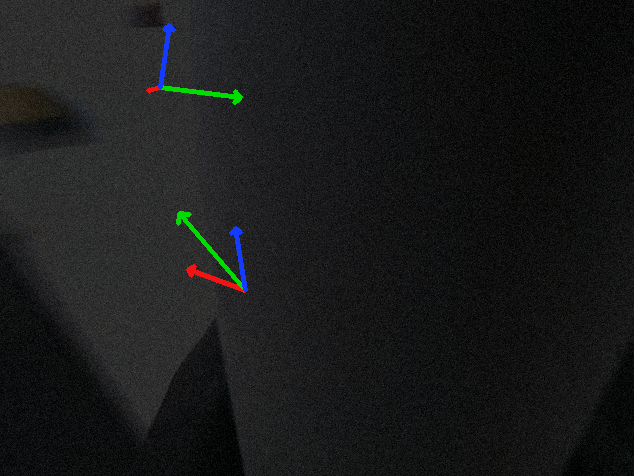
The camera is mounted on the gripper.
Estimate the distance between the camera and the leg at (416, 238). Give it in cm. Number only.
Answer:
4.3
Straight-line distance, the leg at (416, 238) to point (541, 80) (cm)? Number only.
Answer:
1.9
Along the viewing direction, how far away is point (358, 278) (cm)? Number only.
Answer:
4.6
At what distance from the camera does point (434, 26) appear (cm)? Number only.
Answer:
3.7
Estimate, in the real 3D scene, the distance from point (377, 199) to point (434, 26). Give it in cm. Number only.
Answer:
1.7
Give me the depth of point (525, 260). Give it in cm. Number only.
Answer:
4.5
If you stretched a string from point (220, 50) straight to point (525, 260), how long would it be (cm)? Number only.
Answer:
4.0
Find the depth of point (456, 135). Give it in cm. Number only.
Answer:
3.9
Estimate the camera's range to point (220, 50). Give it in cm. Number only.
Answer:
4.2
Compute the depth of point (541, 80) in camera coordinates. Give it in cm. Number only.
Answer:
3.8
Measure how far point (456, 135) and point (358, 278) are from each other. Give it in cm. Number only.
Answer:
1.9
